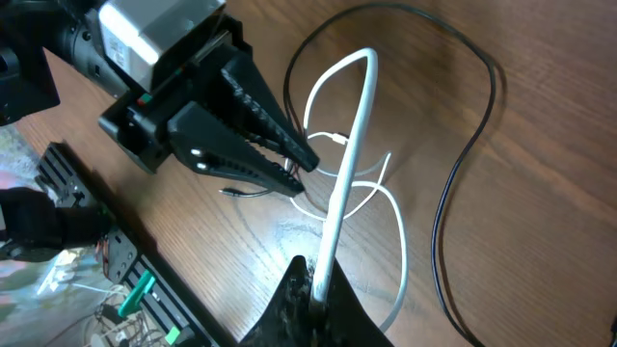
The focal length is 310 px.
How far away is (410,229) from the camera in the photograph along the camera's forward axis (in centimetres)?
35.7

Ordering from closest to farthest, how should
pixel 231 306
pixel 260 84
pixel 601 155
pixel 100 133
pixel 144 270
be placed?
pixel 260 84
pixel 601 155
pixel 231 306
pixel 144 270
pixel 100 133

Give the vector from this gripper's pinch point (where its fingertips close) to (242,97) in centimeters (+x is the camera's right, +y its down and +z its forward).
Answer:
(-3.8, -8.0, 9.4)

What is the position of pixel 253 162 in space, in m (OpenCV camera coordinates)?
(-0.029, -0.006, 0.176)

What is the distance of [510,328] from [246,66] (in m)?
0.352

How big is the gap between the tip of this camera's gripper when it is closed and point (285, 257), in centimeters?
32.2

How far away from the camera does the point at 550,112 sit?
32.0 cm

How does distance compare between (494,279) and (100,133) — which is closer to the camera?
(494,279)

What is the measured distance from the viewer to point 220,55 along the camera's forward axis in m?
0.181

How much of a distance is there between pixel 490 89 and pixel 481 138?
0.182ft

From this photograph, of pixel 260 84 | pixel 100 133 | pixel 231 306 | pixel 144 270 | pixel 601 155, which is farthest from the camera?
pixel 100 133

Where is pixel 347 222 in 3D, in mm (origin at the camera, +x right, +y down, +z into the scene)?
(51, 61, 383)

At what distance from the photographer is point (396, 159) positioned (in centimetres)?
37.0

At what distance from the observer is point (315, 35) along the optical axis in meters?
0.422

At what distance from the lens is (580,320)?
29.5 centimetres

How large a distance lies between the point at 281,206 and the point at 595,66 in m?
0.372

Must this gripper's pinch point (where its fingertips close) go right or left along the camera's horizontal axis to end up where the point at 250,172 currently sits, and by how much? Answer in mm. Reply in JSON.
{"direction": "left", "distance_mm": 33}

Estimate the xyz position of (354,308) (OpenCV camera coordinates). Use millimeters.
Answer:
(10, 29, 66)

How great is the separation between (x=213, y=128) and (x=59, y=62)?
653 mm

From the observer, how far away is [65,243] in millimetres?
432

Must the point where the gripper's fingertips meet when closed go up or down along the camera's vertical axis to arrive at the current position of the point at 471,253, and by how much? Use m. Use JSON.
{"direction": "down", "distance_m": 0.052}

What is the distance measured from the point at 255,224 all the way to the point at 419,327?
23.4 centimetres

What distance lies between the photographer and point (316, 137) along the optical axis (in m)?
0.407

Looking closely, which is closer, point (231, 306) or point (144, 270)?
point (231, 306)

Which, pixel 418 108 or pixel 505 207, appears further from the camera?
pixel 418 108

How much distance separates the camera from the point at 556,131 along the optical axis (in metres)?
0.317

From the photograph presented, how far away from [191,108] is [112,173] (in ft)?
1.494
